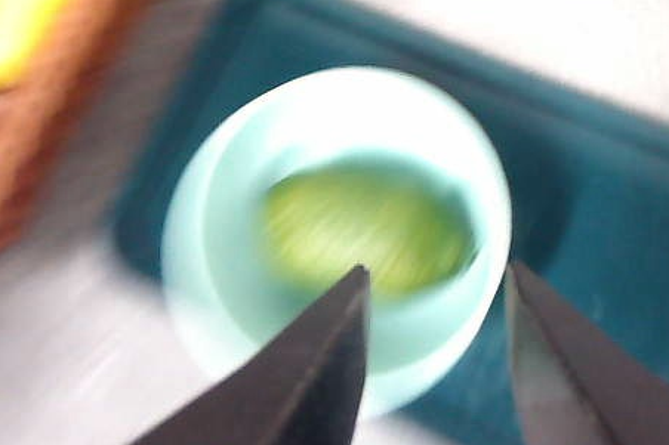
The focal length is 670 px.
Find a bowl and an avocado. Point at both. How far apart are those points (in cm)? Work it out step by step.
Bowl: at (199, 269), depth ≈ 24.6 cm
Avocado: at (367, 228), depth ≈ 23.9 cm
Difference across the image ≈ 6.5 cm
Depth difference = 24.6 - 23.9 = 0.7 cm
Straight-line distance = sqrt(difference across the image^2 + depth difference^2) = sqrt(6.5^2 + 0.7^2) = 6.5 cm
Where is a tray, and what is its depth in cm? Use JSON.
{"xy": [646, 219], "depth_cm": 27.5}
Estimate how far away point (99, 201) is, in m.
0.319
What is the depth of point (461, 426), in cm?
26.8
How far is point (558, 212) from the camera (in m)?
0.281
